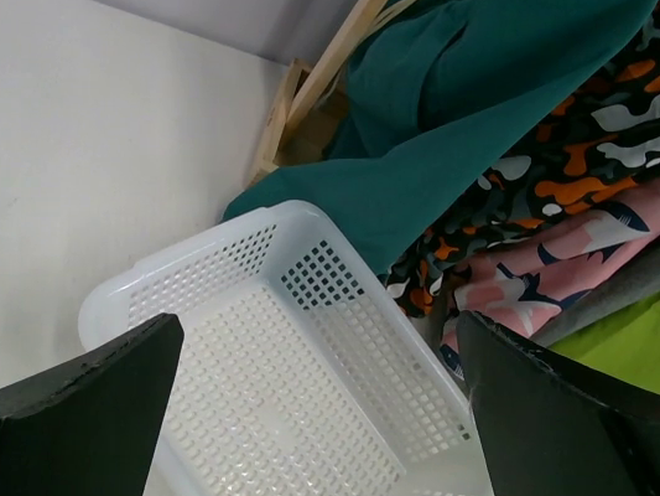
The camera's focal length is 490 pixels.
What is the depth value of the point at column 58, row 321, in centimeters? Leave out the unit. 41.3
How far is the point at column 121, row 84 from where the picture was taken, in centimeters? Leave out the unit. 57.1
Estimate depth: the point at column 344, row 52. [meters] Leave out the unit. 0.552
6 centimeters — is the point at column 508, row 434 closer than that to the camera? No.
